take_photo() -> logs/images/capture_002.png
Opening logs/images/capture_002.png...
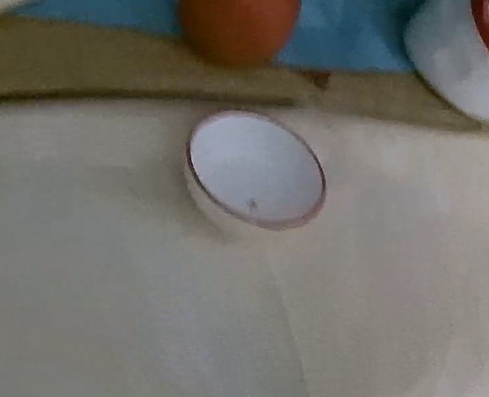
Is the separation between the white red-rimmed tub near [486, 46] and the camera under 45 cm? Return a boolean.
true
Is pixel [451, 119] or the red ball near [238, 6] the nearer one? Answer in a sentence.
The closer one is the red ball near [238, 6].
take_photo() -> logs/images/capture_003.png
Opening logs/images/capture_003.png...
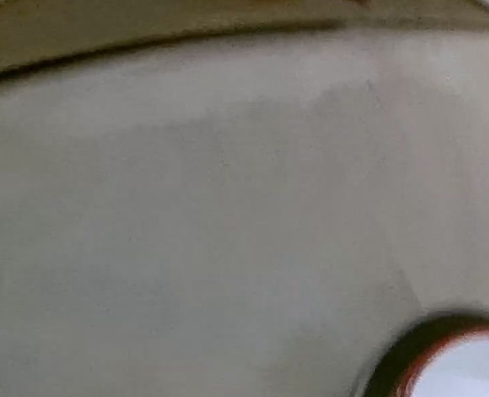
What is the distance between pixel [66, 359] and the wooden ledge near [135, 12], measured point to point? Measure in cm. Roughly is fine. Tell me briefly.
Somewhere around 20 cm.
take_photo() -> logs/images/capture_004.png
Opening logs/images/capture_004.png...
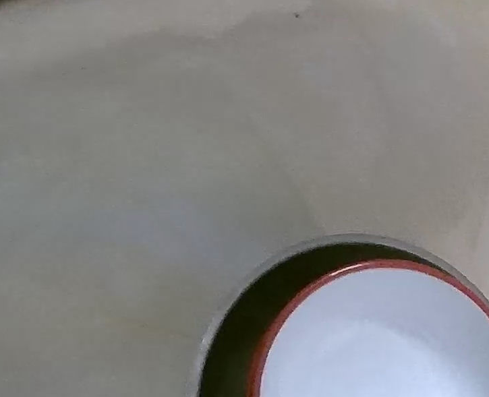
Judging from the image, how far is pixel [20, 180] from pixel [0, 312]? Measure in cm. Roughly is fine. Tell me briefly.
7 cm
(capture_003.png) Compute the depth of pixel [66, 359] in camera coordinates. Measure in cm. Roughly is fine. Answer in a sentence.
It's about 22 cm away.
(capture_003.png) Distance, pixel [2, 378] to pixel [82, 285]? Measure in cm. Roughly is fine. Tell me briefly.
approx 6 cm
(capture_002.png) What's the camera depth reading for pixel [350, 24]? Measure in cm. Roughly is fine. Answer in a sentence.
The depth is 38 cm.
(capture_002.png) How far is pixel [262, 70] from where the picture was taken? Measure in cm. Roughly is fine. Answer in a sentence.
I'd estimate 32 cm.
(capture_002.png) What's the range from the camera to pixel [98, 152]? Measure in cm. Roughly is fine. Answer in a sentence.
The depth is 31 cm.
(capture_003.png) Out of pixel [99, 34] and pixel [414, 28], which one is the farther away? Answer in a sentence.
Pixel [414, 28] is farther.
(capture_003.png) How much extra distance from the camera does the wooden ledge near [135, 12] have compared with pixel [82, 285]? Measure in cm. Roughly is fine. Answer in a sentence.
Depth difference is 4 cm.
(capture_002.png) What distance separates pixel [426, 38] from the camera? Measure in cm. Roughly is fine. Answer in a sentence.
I'd estimate 38 cm.
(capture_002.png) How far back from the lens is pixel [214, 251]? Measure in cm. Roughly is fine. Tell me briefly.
30 cm or so.
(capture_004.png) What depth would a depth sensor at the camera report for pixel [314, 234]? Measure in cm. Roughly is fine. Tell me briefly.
Looks like 25 cm.
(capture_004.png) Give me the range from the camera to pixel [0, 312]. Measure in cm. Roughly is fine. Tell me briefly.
About 20 cm.
